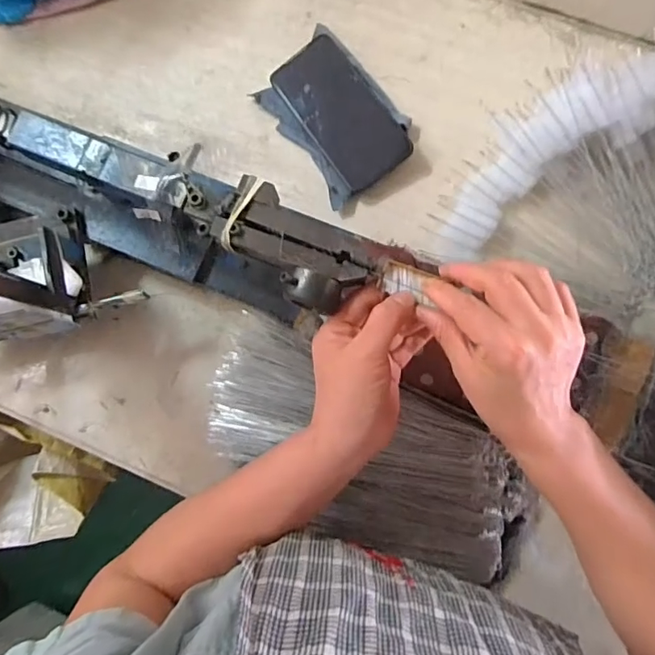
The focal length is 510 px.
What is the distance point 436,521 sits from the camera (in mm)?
464

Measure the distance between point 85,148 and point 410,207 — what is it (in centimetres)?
30.2

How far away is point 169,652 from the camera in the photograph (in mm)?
266

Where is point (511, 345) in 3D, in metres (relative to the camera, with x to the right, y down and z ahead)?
(0.108, 0.011, 0.299)

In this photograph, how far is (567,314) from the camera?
1.062ft

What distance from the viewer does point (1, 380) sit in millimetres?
541

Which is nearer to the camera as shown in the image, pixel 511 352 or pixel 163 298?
pixel 511 352

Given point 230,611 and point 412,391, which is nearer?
point 230,611

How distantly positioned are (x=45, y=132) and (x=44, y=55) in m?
0.279

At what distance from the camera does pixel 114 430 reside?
1.703 feet

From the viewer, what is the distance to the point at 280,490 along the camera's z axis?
1.138 feet

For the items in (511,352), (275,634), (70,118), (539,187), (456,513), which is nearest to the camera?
(275,634)

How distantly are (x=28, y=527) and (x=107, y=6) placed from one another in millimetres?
630

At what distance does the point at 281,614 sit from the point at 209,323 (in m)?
0.314

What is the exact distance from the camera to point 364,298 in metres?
0.368

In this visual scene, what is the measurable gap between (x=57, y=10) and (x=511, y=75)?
0.512 metres

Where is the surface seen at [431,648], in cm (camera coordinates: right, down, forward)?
(5.7, 17.7, 28.0)

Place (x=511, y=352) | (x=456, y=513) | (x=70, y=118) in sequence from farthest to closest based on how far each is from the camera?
(x=70, y=118), (x=456, y=513), (x=511, y=352)

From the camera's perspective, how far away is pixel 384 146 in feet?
1.714

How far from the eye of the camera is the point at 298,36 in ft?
1.850

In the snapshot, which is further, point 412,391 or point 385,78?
point 385,78

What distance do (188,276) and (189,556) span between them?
245mm

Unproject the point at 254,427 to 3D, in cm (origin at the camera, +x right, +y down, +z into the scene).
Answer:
(-7.0, 9.7, 49.1)
